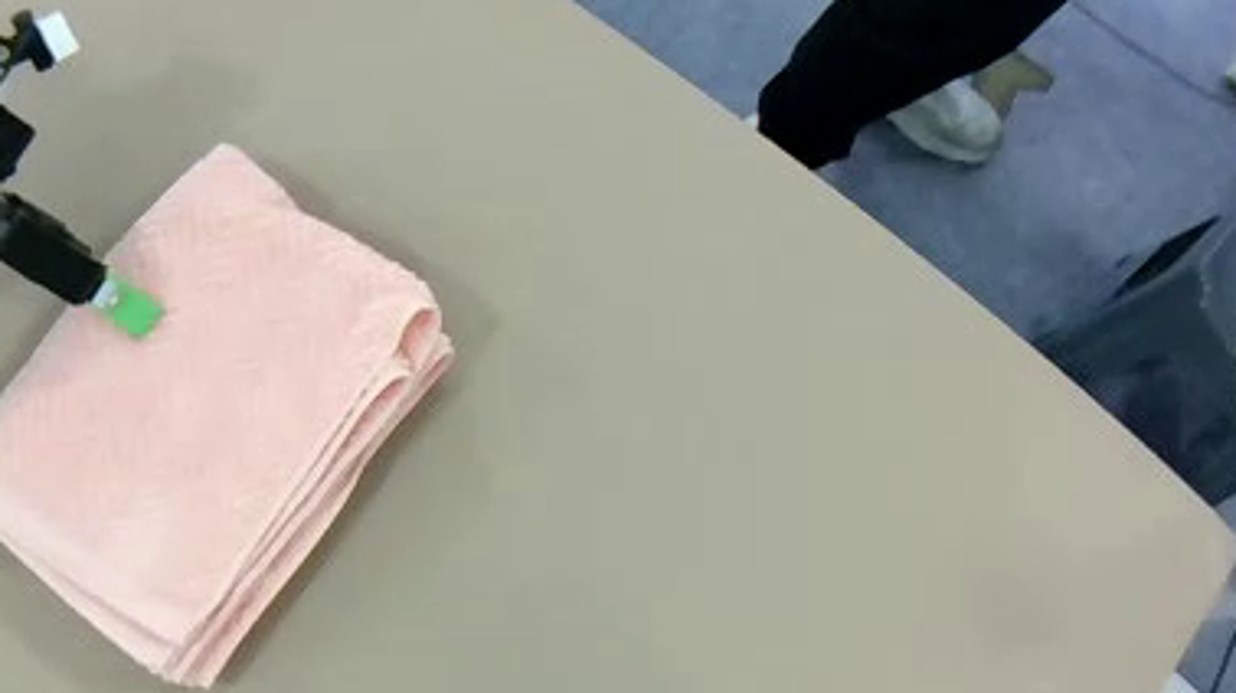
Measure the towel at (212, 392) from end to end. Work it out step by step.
True size ≈ 25.3 cm
Opposite edges: (62, 596), (332, 231)
Size in the image = √((332 - 62)² + (596 - 231)²) = 454 px
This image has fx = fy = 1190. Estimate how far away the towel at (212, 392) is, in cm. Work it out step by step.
Depth = focal length · true size / size in the image = 1190 · 25.3 / 454 = 66.3 cm
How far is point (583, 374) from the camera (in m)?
0.70
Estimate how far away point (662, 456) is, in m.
0.69
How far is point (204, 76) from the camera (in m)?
0.74
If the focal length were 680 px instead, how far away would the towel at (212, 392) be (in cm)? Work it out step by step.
Depth = focal length · true size / size in the image = 680 · 25.3 / 454 = 37.9 cm
